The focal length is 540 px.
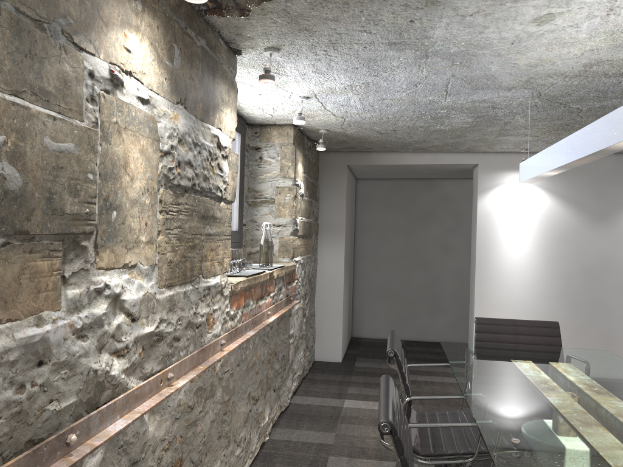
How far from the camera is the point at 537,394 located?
210cm

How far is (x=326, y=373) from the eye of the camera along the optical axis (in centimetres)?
506

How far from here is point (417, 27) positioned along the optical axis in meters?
2.16

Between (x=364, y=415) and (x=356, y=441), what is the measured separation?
0.51 m

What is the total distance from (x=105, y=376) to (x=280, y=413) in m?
2.66

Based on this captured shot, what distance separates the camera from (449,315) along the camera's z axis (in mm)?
6660

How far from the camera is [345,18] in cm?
210

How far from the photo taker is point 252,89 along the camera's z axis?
3.18 meters

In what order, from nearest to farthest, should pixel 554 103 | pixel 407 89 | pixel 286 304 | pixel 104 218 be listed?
pixel 104 218 < pixel 407 89 < pixel 554 103 < pixel 286 304

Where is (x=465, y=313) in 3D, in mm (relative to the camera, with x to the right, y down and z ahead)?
(1896, 984, 6634)

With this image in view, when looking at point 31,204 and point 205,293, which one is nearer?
point 31,204

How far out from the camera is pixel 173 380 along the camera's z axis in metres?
1.83

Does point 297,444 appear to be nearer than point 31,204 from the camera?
No

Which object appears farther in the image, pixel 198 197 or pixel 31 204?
pixel 198 197

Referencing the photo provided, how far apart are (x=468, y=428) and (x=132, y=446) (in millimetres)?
1506

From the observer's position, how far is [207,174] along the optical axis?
7.04 feet

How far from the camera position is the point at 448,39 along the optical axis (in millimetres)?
2286

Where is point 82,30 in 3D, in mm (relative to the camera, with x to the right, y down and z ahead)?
(-552, -491, 1301)

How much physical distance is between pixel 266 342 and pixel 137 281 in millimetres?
1804

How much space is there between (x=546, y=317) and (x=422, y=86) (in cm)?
317

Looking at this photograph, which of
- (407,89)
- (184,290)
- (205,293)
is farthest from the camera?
(407,89)

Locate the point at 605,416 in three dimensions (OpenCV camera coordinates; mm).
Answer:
(1014, 630, 1859)

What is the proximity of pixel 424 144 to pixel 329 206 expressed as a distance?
1160mm
